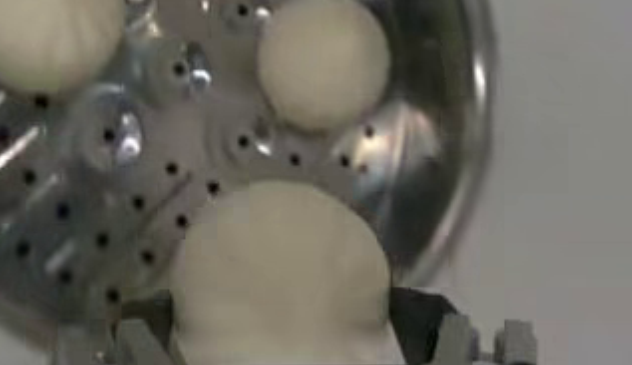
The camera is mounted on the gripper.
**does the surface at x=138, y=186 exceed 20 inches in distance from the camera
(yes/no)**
no

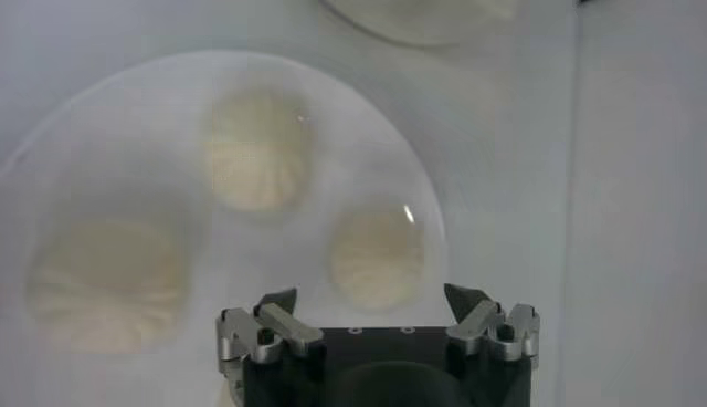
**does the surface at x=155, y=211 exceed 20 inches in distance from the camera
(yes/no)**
no

